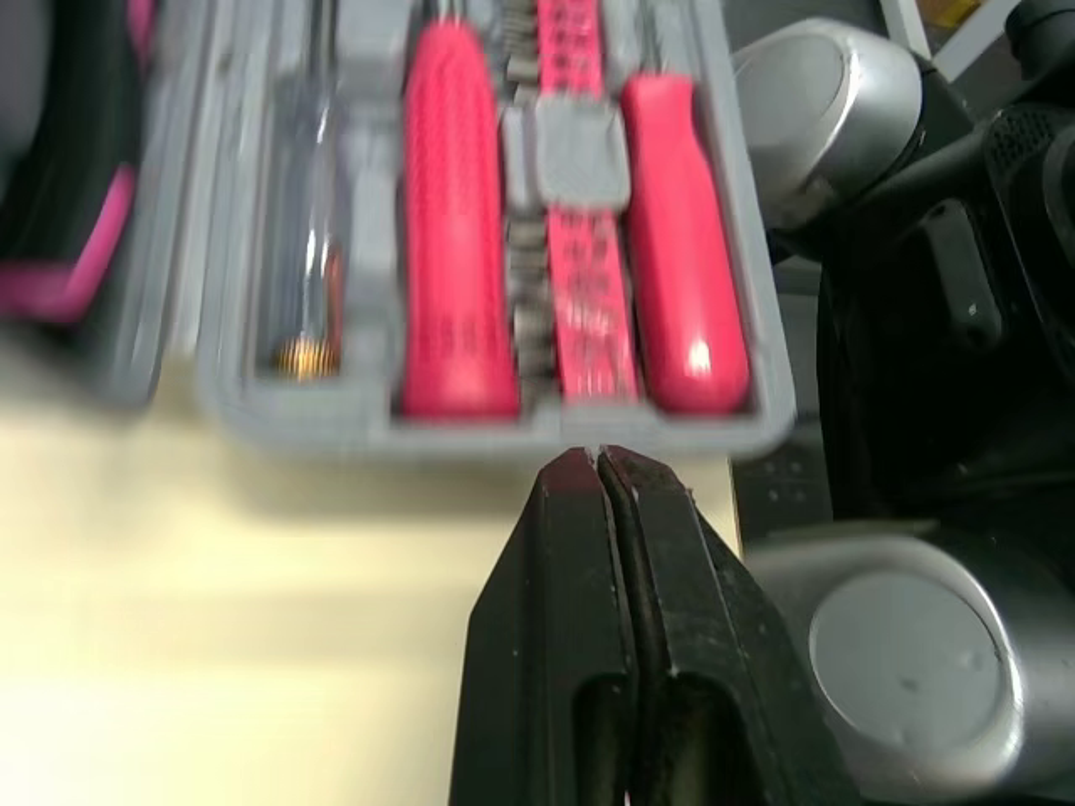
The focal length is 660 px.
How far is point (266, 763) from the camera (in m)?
0.116
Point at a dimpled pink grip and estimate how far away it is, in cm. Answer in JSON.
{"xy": [461, 376], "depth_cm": 12.6}
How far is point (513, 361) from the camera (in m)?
0.134
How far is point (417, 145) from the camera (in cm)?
14.6
